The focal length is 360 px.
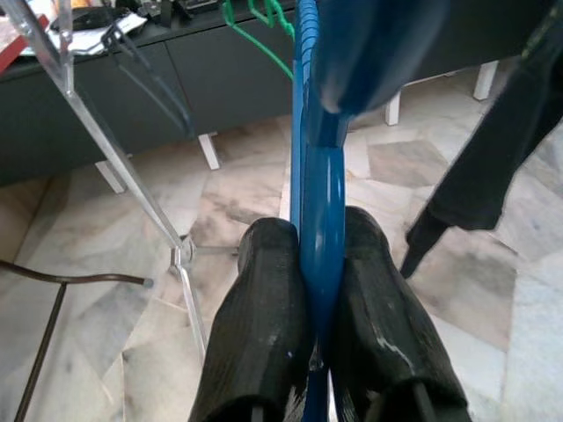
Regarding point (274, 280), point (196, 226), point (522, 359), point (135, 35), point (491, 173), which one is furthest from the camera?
point (196, 226)

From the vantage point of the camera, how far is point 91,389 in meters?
0.883

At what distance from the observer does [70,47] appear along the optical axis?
442mm

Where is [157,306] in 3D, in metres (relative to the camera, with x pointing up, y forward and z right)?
(-0.272, 1.015, -0.361)

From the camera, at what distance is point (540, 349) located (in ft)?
2.561

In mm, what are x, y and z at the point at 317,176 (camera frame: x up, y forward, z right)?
(7, 72, 7)

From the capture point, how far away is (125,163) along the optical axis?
564 millimetres

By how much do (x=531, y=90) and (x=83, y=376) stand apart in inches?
43.00

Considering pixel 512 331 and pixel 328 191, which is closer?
pixel 328 191

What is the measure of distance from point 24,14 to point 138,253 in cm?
87.0

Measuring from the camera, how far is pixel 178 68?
1.018 m

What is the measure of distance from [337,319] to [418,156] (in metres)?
1.299

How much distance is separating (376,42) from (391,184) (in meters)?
1.180

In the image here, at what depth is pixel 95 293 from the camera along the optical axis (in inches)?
42.67

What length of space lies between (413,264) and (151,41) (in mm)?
868

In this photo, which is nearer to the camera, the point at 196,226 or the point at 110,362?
the point at 110,362

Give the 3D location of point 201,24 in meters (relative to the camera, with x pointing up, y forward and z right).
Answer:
(0.497, 0.953, -0.220)

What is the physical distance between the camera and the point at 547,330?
80.5 cm

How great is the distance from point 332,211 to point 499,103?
18.05 inches

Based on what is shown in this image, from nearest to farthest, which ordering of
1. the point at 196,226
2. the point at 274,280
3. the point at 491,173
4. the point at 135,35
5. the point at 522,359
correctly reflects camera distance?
the point at 274,280 < the point at 491,173 < the point at 522,359 < the point at 135,35 < the point at 196,226

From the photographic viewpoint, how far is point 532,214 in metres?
1.013

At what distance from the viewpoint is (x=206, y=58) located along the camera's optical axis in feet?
3.323
